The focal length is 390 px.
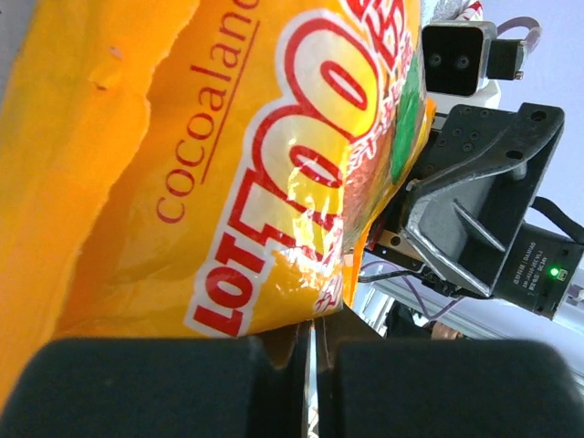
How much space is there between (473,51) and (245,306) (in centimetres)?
22.5

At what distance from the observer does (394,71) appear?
0.365 ft

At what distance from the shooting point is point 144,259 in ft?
0.287

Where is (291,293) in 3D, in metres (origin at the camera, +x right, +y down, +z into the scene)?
(0.000, 0.018, 0.094)

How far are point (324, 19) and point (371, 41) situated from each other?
0.016 m

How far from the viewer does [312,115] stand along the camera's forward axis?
0.091 metres

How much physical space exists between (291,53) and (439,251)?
10.1 cm

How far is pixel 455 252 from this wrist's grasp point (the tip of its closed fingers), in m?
0.069

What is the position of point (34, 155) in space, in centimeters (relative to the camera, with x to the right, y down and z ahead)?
(-5.6, -1.4, 8.9)

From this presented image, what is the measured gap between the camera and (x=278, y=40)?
0.283 ft

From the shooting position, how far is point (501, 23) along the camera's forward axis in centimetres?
68.0

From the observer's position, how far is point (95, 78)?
0.081m

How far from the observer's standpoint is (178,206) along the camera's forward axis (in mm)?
87

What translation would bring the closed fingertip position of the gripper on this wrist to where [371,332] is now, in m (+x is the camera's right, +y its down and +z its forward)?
(0.009, 0.004, -0.065)

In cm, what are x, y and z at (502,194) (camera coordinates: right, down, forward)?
(10.5, -1.2, 18.8)

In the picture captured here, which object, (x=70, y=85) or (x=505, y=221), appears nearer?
(x=70, y=85)

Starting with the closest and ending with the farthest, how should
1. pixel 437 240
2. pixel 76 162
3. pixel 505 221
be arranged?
pixel 76 162 < pixel 437 240 < pixel 505 221

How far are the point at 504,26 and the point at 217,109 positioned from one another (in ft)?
2.581

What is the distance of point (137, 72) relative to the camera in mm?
82

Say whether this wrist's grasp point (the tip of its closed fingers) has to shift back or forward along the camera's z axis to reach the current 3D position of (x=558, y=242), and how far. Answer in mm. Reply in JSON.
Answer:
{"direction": "forward", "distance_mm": 95}

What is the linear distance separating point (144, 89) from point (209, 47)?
0.053 ft

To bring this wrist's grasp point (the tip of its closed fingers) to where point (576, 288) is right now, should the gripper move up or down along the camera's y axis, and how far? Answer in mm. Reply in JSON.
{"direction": "down", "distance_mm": 38}

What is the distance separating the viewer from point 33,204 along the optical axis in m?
0.087

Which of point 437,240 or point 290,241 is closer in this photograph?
point 290,241

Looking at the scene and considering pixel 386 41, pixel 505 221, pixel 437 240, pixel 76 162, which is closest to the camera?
pixel 76 162
